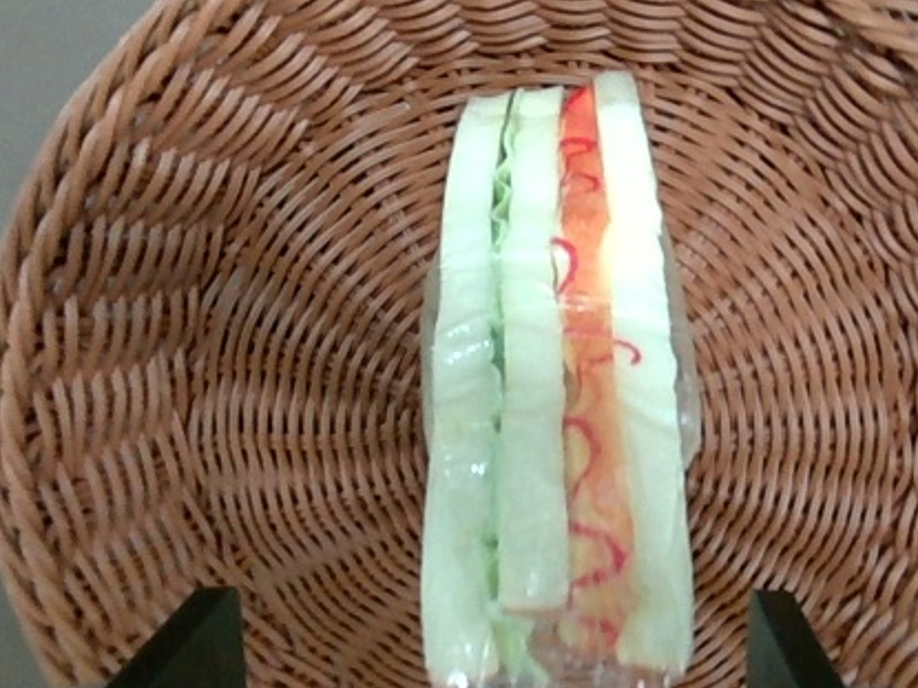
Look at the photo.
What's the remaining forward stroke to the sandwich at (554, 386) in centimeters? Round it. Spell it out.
One centimetre.
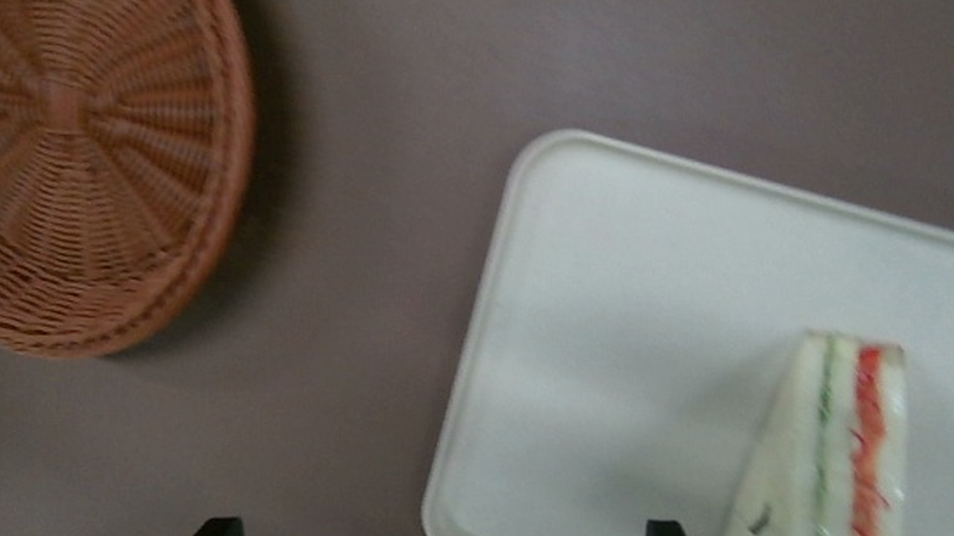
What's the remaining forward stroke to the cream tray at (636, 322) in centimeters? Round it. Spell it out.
Twenty-one centimetres.
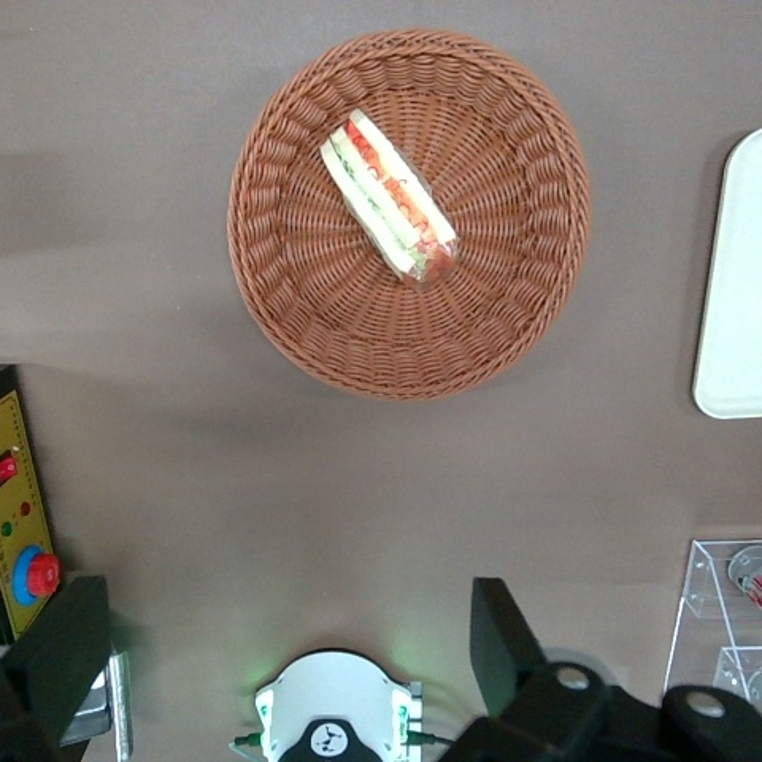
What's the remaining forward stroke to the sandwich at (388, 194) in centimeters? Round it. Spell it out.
Thirty-two centimetres.
